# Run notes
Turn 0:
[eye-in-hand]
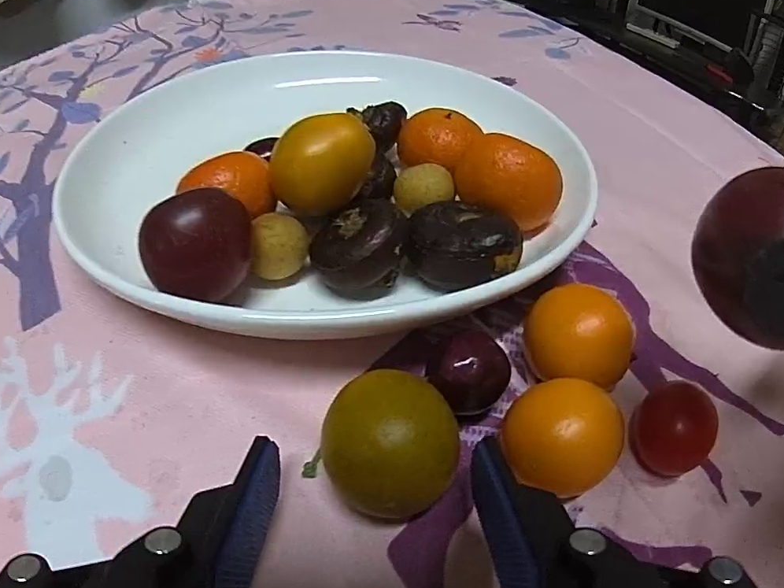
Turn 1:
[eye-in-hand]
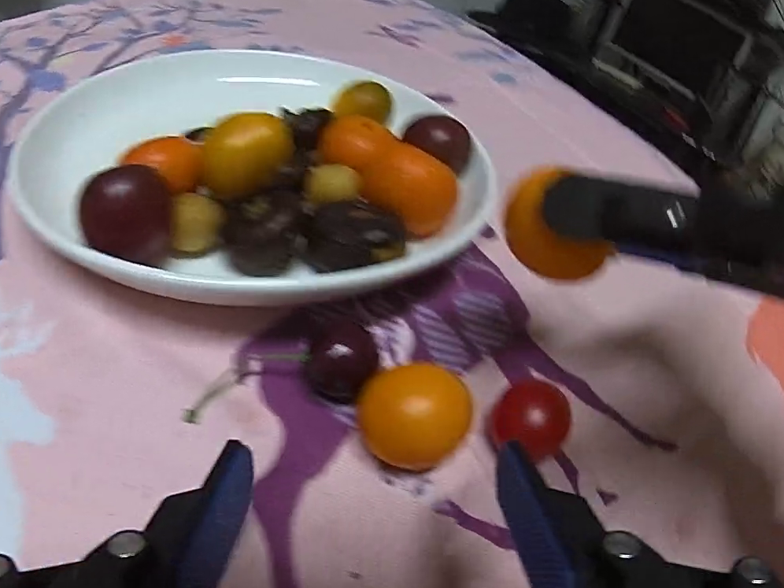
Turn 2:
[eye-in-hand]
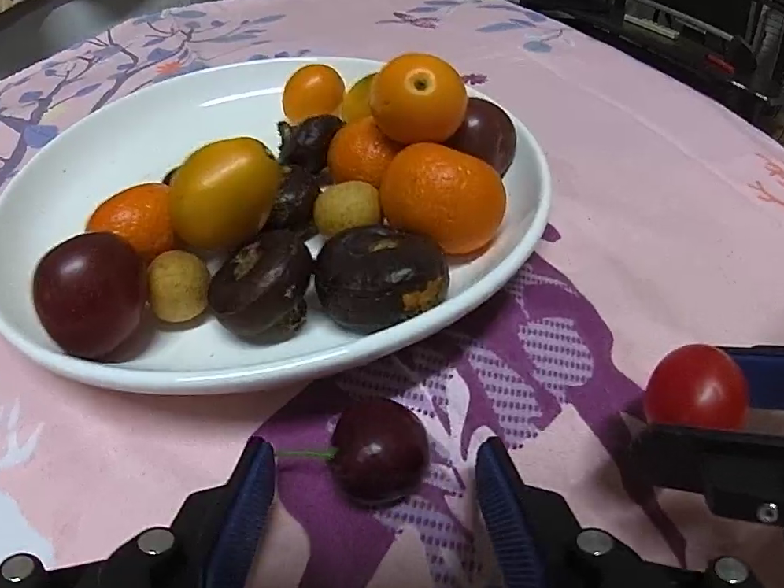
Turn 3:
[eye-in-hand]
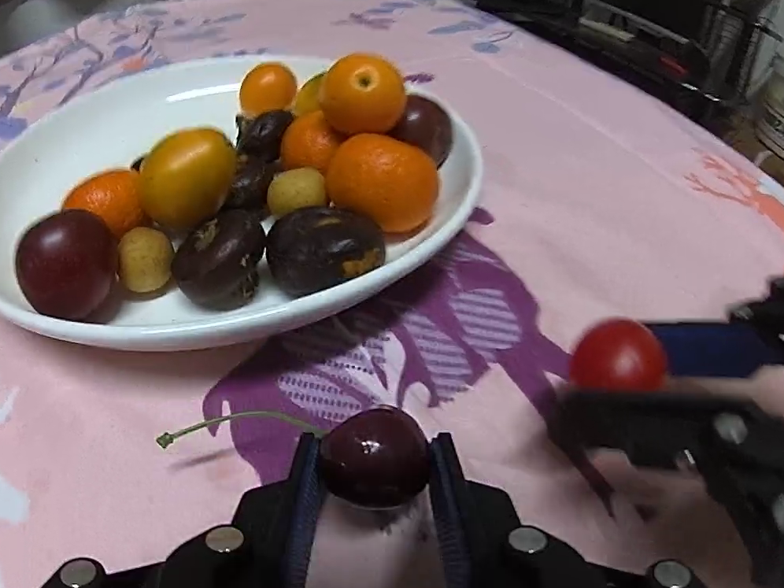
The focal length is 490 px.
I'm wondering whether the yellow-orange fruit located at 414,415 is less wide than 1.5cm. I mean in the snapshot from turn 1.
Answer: nope
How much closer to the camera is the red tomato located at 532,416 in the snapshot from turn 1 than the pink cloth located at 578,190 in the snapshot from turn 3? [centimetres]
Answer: 9.7cm
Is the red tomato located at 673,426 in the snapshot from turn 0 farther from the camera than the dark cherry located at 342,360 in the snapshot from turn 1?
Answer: nope
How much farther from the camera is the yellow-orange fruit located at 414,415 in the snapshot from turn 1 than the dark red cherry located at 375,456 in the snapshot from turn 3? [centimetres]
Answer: 3.6cm
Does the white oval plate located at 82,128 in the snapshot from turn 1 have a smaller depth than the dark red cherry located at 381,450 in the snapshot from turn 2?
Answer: nope
